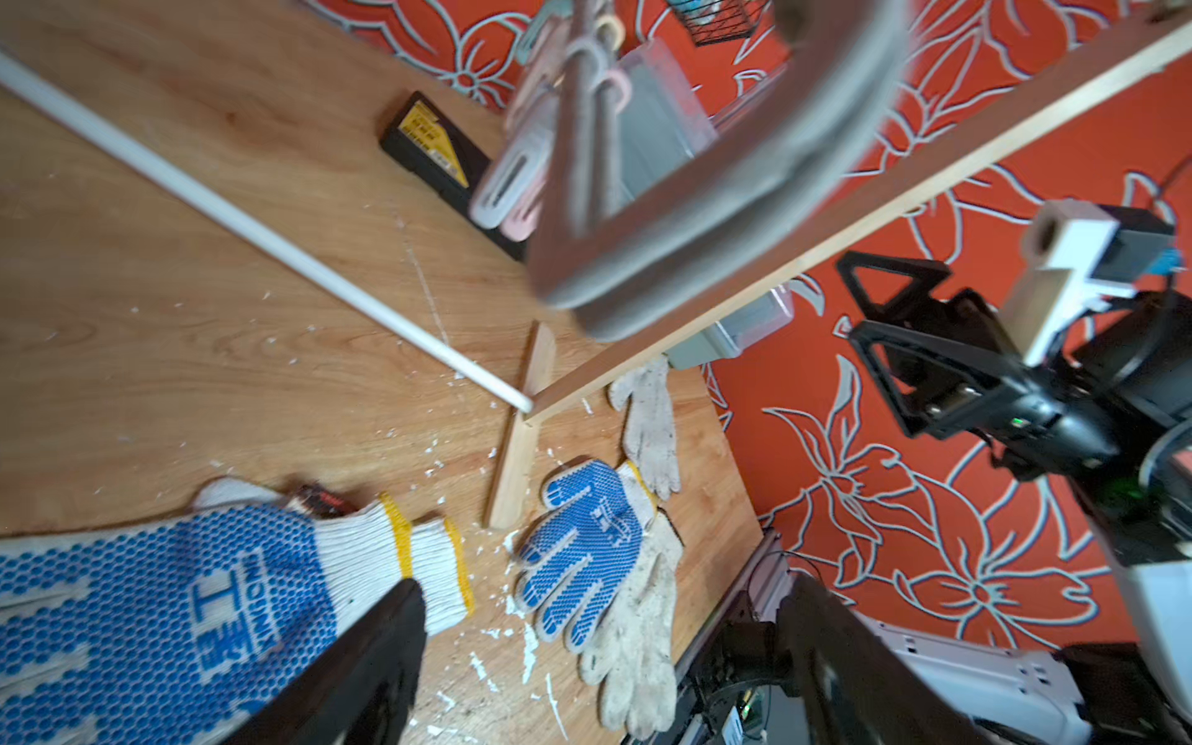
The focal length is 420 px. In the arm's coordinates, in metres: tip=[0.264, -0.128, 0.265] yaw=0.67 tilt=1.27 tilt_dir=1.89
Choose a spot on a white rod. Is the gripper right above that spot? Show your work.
White rod: pixel (134, 153)
Where the gripper would land: (286, 651)
Error right in the picture ≈ -0.174 m
Error up in the picture ≈ 0.233 m
Picture right, in the arm's axes = (cos(yaw), sin(yaw)) = (cos(0.67), sin(0.67)) = (0.784, 0.621)
Picture up, in the arm's axes = (-sin(yaw), cos(yaw)) = (-0.621, 0.784)
Move = error right * picture right + error up * picture up = -0.174 * (0.784, 0.621) + 0.233 * (-0.621, 0.784) = (-0.281, 0.075) m
New position = tip + move = (0.264, -0.128) + (-0.281, 0.075) = (-0.017, -0.053) m
Length of the move = sqrt((-0.281)^2 + 0.075^2) = 0.291 m
Lined up (within 0.02 m)? 0.291 >= 0.02, so no
